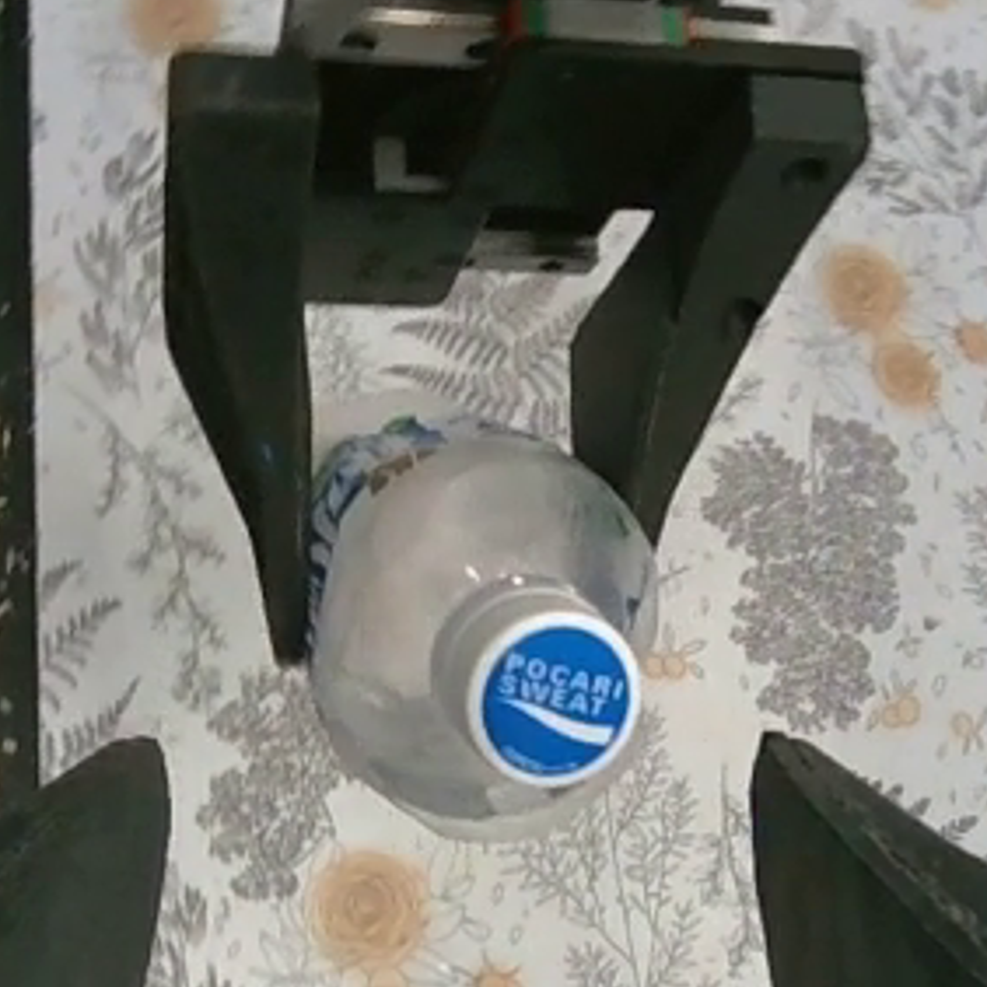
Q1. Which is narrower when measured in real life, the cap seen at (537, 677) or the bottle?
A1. the cap

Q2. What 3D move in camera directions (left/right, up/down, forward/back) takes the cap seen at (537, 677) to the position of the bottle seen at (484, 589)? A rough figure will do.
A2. left: 1 cm / up: 1 cm / forward: 2 cm

